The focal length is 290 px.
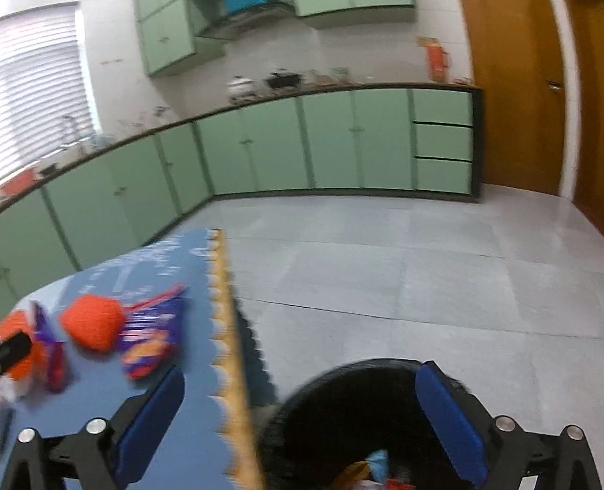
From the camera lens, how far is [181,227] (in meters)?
2.06

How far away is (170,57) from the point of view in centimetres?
198.0

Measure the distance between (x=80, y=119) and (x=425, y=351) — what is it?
8.761 feet

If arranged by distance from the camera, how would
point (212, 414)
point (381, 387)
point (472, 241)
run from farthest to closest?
1. point (472, 241)
2. point (381, 387)
3. point (212, 414)

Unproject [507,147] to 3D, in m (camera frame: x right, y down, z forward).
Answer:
(1.661, -0.864, 1.820)

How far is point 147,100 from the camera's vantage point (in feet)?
7.24

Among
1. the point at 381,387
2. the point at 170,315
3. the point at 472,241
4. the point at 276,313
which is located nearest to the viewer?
the point at 170,315

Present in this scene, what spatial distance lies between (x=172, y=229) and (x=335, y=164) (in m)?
1.30

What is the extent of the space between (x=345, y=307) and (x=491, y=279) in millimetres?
649

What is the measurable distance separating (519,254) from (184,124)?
8.057 ft

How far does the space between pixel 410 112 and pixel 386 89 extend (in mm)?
202

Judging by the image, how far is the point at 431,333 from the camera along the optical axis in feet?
2.75

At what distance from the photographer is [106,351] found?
26.2cm

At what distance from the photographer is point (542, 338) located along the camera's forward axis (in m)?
0.69

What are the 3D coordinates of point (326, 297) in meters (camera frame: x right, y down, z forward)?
(0.095, 0.200, 1.092)

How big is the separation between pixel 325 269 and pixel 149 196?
136.7cm

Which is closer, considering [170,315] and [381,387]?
[170,315]

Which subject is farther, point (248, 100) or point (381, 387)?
point (248, 100)

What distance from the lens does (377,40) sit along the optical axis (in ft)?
5.94

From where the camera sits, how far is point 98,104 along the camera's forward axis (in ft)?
5.71

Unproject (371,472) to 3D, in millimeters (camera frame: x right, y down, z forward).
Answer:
(139, 437, 418)

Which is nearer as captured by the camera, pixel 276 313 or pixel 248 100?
pixel 276 313

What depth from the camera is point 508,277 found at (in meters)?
1.00
